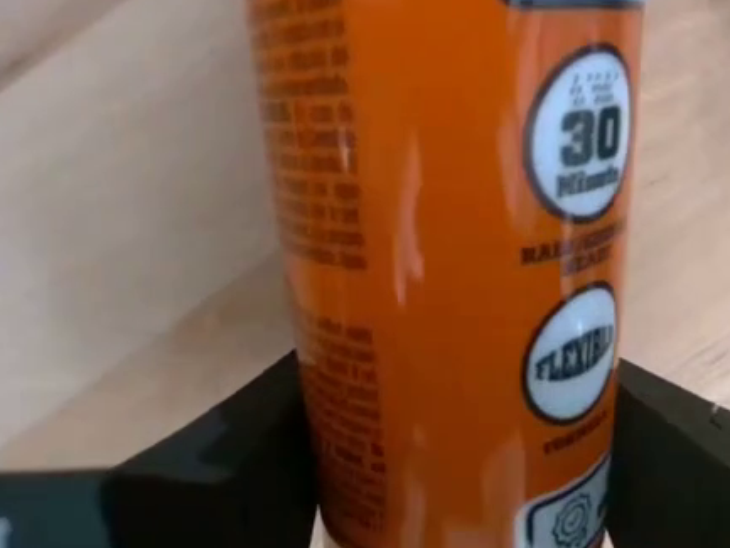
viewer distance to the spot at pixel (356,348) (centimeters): 6.9
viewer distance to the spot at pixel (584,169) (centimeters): 6.1
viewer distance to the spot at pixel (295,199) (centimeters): 7.0
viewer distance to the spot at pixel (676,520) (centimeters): 6.7
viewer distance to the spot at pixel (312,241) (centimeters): 6.9
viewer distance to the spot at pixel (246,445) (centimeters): 6.6
